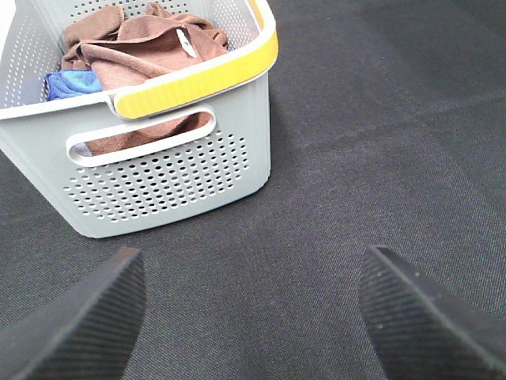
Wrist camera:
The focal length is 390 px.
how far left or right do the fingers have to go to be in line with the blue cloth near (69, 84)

Maybe 8.5 inches to the left.

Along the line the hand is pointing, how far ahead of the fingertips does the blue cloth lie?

Still 15.4 inches.

